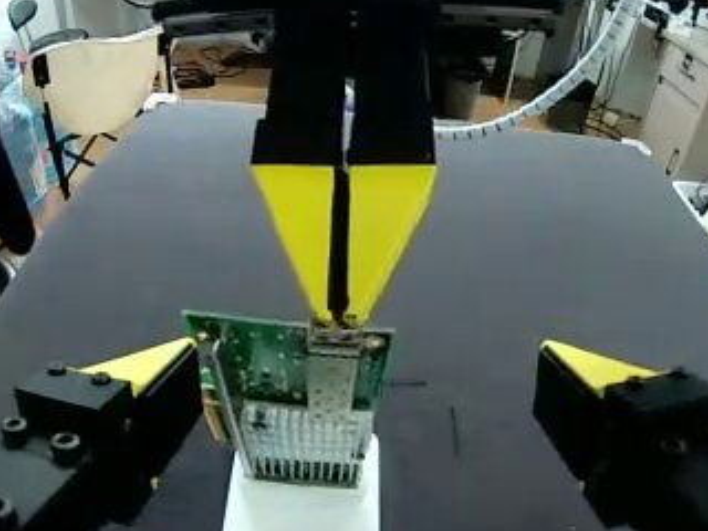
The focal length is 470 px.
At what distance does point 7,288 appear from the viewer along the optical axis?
304 millimetres

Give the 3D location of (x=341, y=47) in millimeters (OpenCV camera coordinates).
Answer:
(-4, -66, 131)

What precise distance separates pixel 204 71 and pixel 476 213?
2566 millimetres

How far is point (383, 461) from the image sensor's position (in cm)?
25.6

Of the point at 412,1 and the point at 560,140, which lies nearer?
the point at 412,1

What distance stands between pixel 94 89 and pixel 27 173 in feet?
1.712

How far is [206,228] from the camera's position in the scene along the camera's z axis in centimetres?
38.3

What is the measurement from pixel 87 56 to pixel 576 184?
3.926 ft

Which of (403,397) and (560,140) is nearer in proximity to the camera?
(403,397)

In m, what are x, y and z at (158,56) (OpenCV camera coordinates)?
(-0.592, -0.597, 1.192)

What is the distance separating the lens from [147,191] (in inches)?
16.14

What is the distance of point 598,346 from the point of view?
32.1cm

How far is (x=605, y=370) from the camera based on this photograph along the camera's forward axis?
9.5cm

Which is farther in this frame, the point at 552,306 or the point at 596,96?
the point at 596,96

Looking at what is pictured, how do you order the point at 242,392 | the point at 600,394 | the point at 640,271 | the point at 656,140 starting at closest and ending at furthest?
1. the point at 600,394
2. the point at 242,392
3. the point at 640,271
4. the point at 656,140

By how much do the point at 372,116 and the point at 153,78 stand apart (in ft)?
4.555

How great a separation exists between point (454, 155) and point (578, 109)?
2.028 metres

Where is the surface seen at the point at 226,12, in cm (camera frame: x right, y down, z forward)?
(-4.2, -8.1, 13.1)

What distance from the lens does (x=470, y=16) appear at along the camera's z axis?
0.130 metres

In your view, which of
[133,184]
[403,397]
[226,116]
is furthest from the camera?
[226,116]

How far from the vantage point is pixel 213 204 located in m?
0.407

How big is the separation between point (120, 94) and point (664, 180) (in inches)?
52.82

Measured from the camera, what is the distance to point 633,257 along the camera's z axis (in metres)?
0.396
